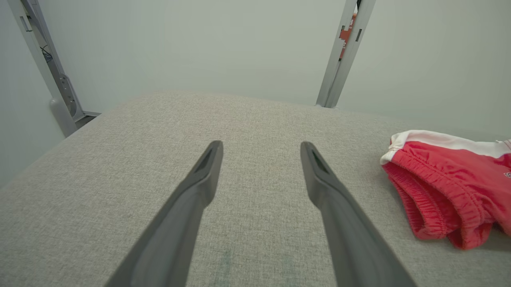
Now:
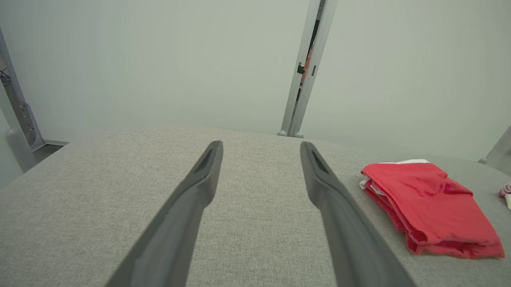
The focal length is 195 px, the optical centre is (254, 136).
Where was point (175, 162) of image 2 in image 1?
[216, 128]
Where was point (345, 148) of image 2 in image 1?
[397, 121]
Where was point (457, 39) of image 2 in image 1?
out of view
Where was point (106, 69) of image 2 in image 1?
[138, 39]
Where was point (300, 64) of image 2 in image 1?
[343, 28]
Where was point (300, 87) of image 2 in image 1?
[342, 52]
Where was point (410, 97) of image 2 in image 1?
[469, 68]
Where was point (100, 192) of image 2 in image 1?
[144, 154]
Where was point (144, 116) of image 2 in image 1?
[176, 88]
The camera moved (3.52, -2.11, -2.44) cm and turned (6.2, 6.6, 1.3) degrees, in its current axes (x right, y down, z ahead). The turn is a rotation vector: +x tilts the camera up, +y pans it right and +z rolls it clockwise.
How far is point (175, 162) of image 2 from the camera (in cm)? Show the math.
Match in image 1: (216, 128)
Lens distortion: small
Corrected for the turn = (216, 128) rotated by (-6.2, -6.6, -1.3) degrees = (192, 150)
Disparity in x = 192 - 175 = 17 px
Pixels from centre = 192 - 254 = -62 px
Depth = (focal length * move right - pixels from centre * move ahead) / disparity = (195 * 3.52 - (-62) * (-2.44)) / 17 = (686.4 - 151.28) / 17 = 535.12 / 17 = 31.5 cm
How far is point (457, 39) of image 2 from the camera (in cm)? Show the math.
Match in image 1: out of view, so can't triangulate
Depth by eye: about 62.9 cm
